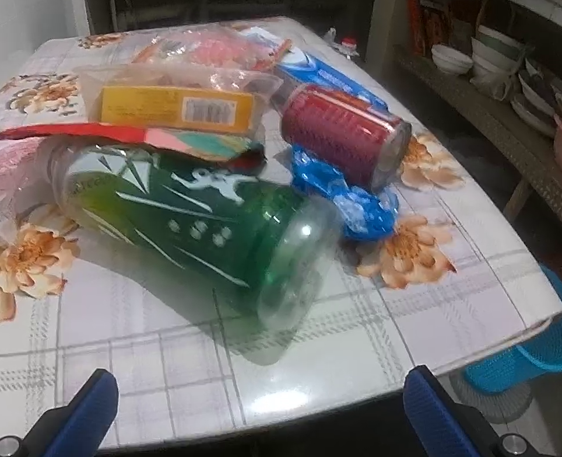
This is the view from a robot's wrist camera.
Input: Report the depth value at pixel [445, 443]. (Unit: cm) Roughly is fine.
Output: ~7 cm.
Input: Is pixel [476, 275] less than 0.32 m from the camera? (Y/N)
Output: Y.
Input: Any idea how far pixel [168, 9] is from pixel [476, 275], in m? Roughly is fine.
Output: ~1.66 m.
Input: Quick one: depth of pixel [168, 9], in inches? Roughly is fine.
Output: ~53 in.
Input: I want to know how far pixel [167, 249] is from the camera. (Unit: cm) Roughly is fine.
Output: ~18 cm.
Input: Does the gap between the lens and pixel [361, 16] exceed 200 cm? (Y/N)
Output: N.
